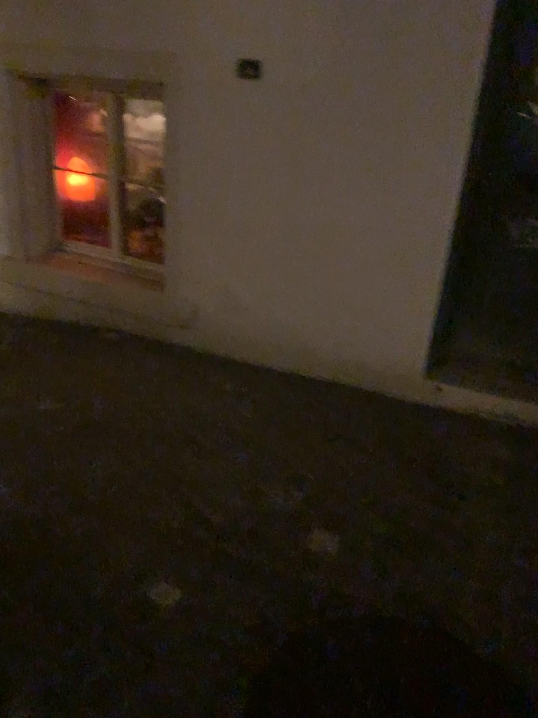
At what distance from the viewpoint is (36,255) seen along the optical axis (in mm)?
3678

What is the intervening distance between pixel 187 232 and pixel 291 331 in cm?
73

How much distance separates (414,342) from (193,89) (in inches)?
61.0

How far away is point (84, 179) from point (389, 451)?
8.54 ft

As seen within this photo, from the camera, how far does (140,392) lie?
2756mm

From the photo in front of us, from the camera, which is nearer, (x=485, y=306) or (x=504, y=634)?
(x=504, y=634)

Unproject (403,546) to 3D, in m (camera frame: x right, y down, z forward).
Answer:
(0.44, 0.63, 1.90)

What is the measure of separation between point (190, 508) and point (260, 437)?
497mm

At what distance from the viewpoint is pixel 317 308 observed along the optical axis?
2.85 metres

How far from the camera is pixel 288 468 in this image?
225cm

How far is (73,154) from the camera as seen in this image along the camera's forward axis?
388 centimetres

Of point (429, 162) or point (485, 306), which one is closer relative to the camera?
point (429, 162)

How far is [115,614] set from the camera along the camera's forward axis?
1587 mm

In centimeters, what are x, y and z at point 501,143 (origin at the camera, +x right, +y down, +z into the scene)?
(98, -87, 247)

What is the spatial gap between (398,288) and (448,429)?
0.65 metres

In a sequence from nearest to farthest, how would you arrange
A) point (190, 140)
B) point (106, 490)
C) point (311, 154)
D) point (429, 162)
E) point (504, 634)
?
point (504, 634) → point (106, 490) → point (429, 162) → point (311, 154) → point (190, 140)

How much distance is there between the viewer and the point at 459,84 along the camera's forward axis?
2273mm

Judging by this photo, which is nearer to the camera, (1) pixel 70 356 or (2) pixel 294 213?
(2) pixel 294 213

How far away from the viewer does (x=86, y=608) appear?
5.24ft

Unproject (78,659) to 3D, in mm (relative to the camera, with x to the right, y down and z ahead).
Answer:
(-463, 752, 1448)

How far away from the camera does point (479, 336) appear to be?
9.18 ft

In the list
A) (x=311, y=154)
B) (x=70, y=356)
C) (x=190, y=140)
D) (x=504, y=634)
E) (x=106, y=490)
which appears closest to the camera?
(x=504, y=634)

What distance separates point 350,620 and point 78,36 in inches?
111
